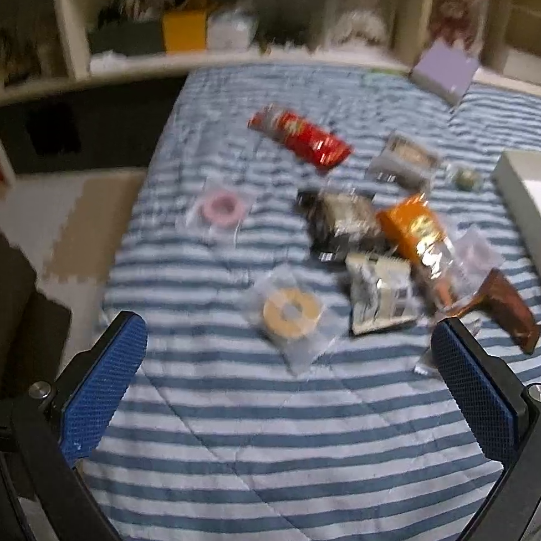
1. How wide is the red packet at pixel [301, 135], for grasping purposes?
I'd say 51 mm.
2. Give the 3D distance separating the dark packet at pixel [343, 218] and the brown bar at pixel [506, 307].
Around 208 mm, point to point.
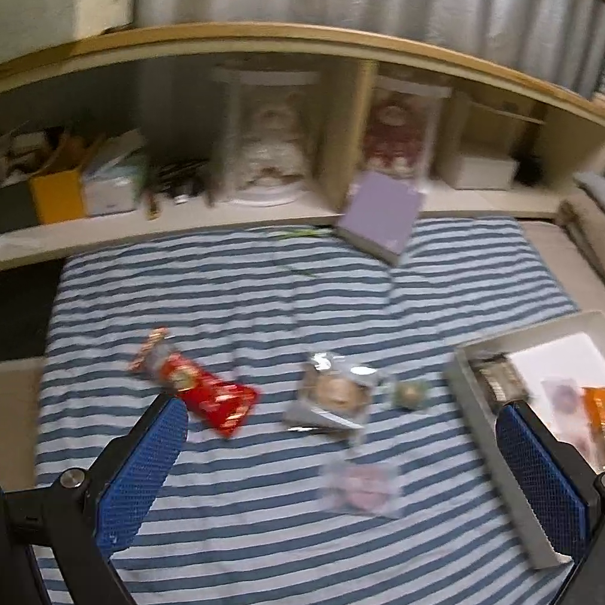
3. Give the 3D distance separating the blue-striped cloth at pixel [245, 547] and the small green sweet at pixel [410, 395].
Around 239 mm, point to point.
